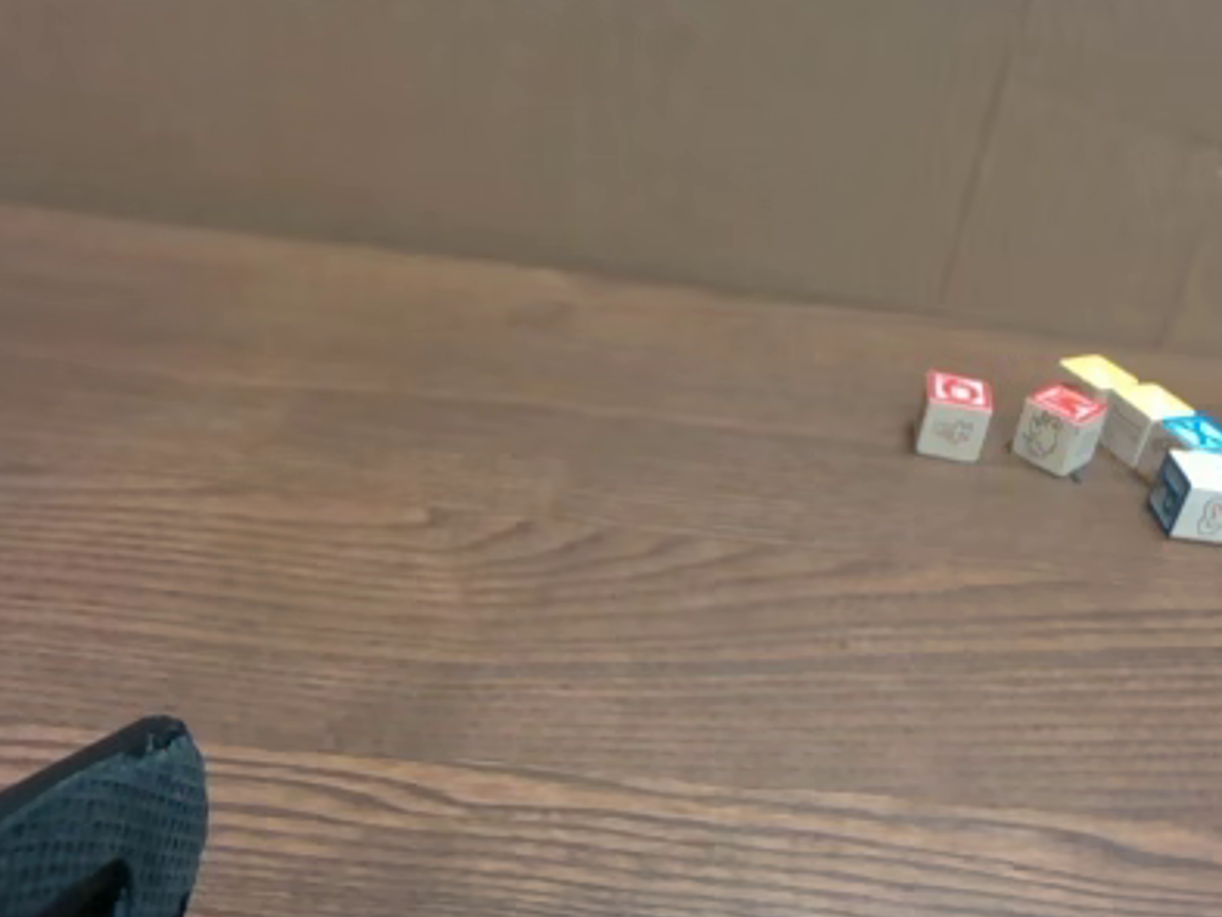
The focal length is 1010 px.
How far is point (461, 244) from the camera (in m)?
0.618
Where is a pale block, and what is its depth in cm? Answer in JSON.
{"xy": [1201, 492], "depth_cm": 43.5}
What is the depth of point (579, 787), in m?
0.292
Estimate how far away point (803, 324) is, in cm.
59.5
